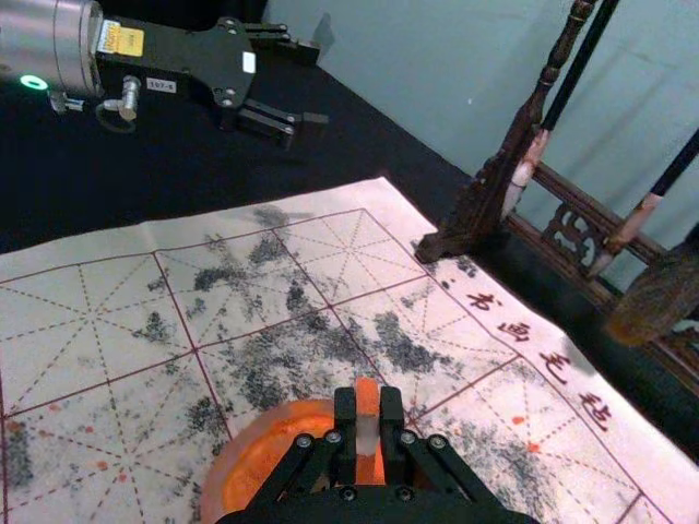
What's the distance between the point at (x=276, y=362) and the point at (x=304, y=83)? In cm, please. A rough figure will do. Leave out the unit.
51
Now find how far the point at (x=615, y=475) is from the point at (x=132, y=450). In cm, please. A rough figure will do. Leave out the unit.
27
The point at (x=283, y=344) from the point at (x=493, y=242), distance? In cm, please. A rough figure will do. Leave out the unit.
22
